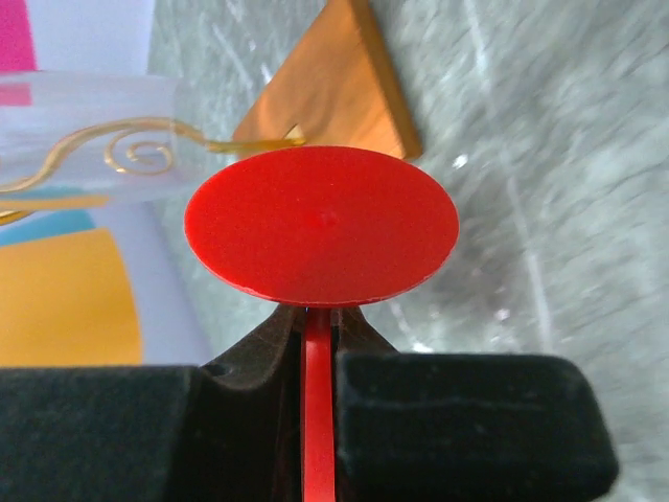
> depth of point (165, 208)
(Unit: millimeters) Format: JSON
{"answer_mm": 743}
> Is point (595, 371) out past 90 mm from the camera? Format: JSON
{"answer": true}
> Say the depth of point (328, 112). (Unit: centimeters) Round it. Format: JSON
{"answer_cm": 30}
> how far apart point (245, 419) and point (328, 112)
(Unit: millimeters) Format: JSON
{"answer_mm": 273}
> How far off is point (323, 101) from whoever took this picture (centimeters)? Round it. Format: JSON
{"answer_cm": 30}
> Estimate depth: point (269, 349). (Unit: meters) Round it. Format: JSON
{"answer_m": 0.09}
